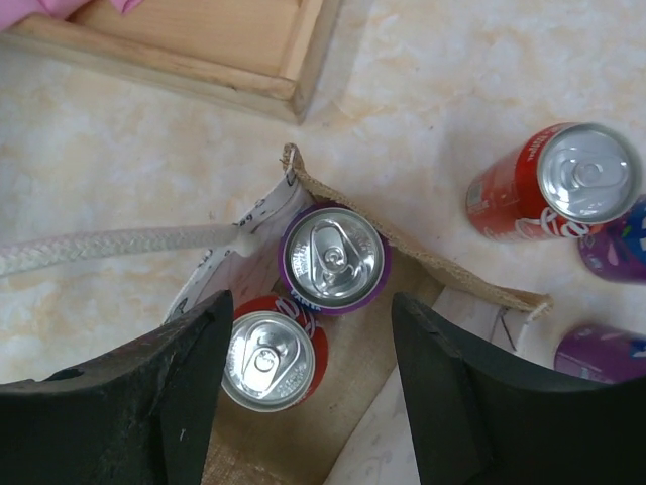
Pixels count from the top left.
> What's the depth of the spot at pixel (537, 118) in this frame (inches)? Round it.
roughly 13 inches
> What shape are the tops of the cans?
Round
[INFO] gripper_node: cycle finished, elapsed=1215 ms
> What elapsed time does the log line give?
The log line gives an elapsed time of 1215 ms.
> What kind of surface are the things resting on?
A cream, marble-patterned surface
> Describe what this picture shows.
Two black gripper fingers are over an open cardboard box holding a red can and a purple can, with more cans and a wooden tray on the surface around it.
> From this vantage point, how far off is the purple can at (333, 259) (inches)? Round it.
roughly 8 inches
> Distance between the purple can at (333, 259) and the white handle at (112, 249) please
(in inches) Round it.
roughly 4 inches
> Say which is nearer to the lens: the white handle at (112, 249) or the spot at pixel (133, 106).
the white handle at (112, 249)
